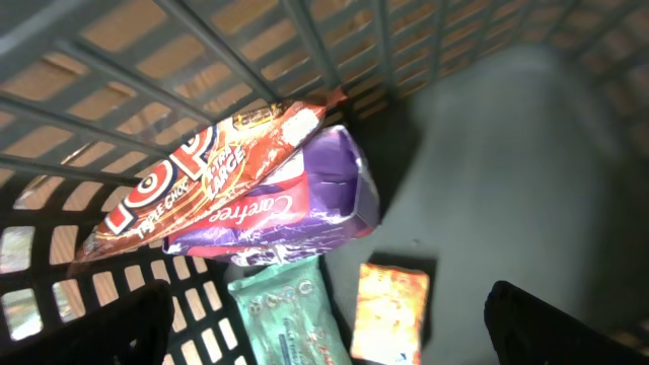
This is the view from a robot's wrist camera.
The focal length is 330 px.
**If someone viewed this photo upside down, would the purple packet at pixel (x=309, y=209) look lower than the orange snack packet at pixel (x=392, y=287) to them?
Options: yes | no**
yes

**Suppose a pointer is wrongly resting on the orange snack packet at pixel (x=392, y=287) instead of the red-and-brown snack wrapper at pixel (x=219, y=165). To fix it, should it slide left or right in the picture?
Options: left | right**
left

**Picture a shutter sliding up over the image from the bottom. Which gets covered first: the red-and-brown snack wrapper or the teal packet at pixel (x=280, y=295)?
Options: the red-and-brown snack wrapper | the teal packet**
the teal packet

**To find the red-and-brown snack wrapper in a copy of this photo flipped top-to-bottom, should you look on the right or left?
Options: left | right**
left

**If the red-and-brown snack wrapper and the teal packet at pixel (x=280, y=295) swapped places, would the red-and-brown snack wrapper end up farther from the camera than it is now?
Options: no | yes**
yes

**If this photo were converted to a disparity image with closer points shown lighter, which would be darker, the teal packet at pixel (x=280, y=295) or the purple packet at pixel (x=309, y=209)?
Options: the purple packet | the teal packet**
the teal packet

